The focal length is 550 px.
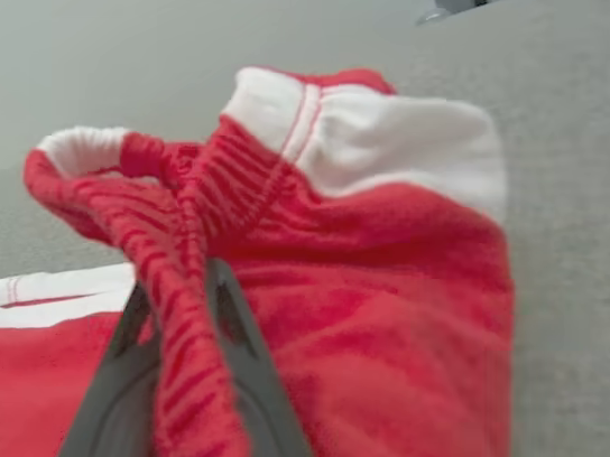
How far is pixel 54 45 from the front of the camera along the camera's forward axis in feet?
2.230

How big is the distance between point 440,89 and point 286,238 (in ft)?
0.548

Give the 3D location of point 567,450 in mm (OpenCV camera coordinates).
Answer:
(56, 49, 130)

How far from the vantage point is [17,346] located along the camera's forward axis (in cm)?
20.3

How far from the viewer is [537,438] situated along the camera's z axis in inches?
5.27

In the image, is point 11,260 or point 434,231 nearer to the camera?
point 434,231

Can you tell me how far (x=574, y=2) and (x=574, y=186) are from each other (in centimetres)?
13.6

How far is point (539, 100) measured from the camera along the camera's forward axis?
0.227 m

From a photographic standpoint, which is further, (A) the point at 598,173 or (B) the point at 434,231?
(A) the point at 598,173

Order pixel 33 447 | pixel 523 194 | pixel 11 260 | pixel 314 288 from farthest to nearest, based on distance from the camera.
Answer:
pixel 11 260 > pixel 523 194 > pixel 33 447 > pixel 314 288

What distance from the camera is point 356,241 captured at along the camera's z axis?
122mm

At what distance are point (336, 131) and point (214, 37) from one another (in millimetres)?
578

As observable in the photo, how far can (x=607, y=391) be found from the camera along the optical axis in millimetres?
137

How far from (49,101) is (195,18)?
267mm

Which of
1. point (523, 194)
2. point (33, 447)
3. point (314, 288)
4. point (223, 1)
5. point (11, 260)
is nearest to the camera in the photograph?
point (314, 288)

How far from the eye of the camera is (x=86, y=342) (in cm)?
19.5

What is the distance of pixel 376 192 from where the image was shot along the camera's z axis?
0.121 metres

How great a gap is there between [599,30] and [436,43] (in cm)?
7.3

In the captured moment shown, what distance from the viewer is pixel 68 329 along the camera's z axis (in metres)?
0.203

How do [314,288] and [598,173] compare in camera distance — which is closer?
[314,288]

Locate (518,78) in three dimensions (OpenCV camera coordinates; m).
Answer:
(0.084, -0.060, 0.243)

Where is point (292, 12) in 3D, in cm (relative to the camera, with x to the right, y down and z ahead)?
(-1.6, -23.6, 61.8)

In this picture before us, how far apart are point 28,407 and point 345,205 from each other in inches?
5.51
